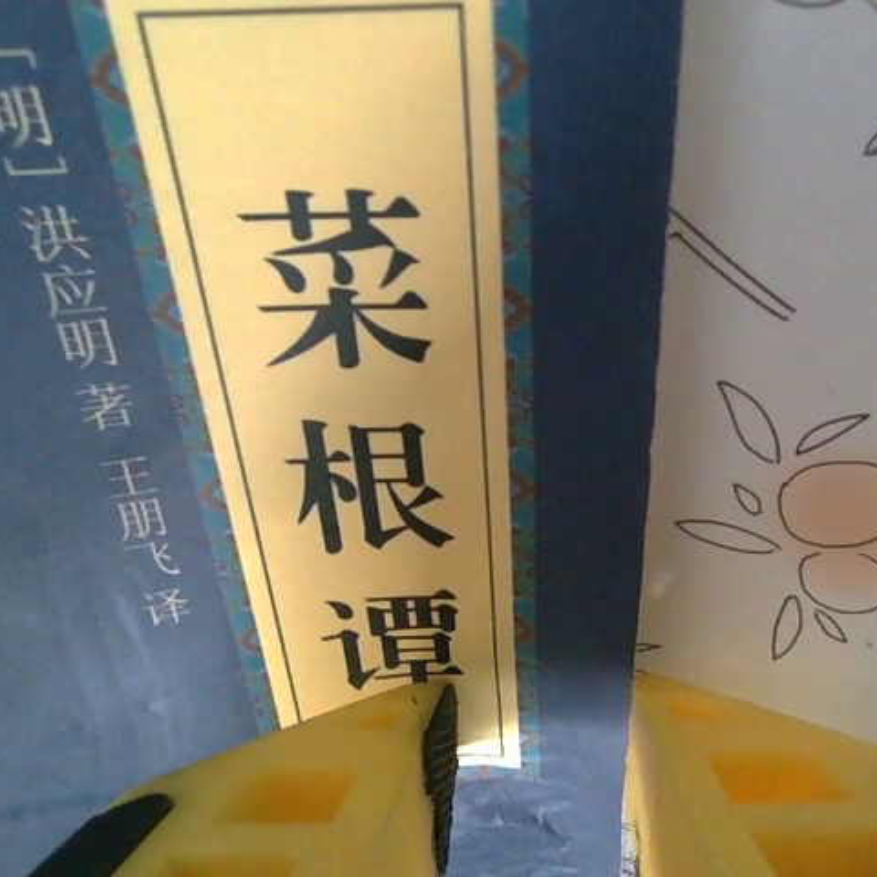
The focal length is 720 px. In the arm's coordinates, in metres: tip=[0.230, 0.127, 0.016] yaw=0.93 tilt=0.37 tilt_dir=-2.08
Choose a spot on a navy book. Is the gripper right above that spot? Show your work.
Navy book: at (574, 550)
Where the gripper would land: (533, 709)
Gap right in the picture ≈ 0.006 m
Gap up in the picture ≈ 0.028 m
Picture right, in the arm's axes = (cos(yaw), sin(yaw)) = (cos(0.93), sin(0.93)) = (0.598, 0.802)
Picture up, in the arm's axes = (-sin(yaw), cos(yaw)) = (-0.802, 0.598)
Move = gap right × picture right + gap up × picture up = 0.006 × (0.598, 0.802) + 0.028 × (-0.802, 0.598) = (-0.019, 0.022) m
Goal = tip + move = (0.230, 0.127) + (-0.019, 0.022) = (0.211, 0.149) m
Distance to move = √((-0.019)² + 0.022²) = 0.029 m
Lined up (within 0.02 m)? 0.029 ≥ 0.02, so no
